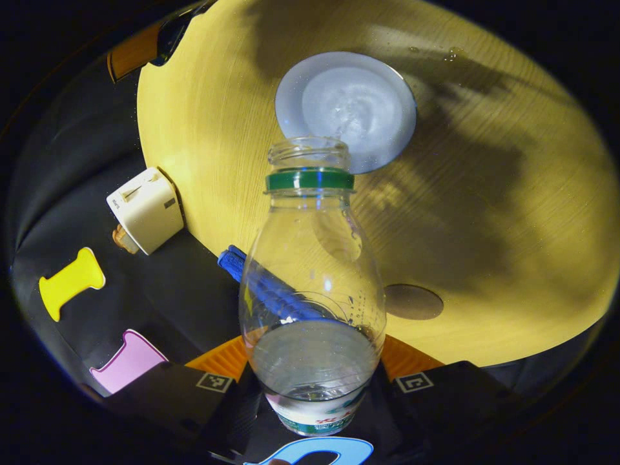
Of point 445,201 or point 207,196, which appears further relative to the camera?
point 207,196

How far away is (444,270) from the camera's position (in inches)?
6.26

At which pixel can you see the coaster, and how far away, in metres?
(413,301), 0.215 metres

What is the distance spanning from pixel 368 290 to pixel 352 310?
11mm

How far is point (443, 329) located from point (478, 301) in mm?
97

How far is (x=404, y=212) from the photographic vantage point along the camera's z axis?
0.145 metres

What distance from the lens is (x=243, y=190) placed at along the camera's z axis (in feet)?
0.783

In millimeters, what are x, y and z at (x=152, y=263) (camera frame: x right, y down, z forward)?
(-431, 92, 437)

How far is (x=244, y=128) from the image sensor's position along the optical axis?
0.167 metres

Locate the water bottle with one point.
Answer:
[312,284]

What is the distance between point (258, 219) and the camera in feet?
0.881

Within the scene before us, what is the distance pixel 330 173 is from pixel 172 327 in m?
0.513

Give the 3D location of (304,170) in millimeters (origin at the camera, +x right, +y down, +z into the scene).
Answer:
(-2, -27, 76)

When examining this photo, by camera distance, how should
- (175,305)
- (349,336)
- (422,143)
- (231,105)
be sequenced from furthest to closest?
(175,305) → (231,105) → (422,143) → (349,336)

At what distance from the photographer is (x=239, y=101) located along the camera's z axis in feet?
0.471

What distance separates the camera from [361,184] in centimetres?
15.1

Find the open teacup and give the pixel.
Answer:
(346,106)

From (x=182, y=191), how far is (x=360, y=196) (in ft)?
1.204

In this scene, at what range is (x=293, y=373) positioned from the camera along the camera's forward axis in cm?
6.8

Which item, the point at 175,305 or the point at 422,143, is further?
the point at 175,305
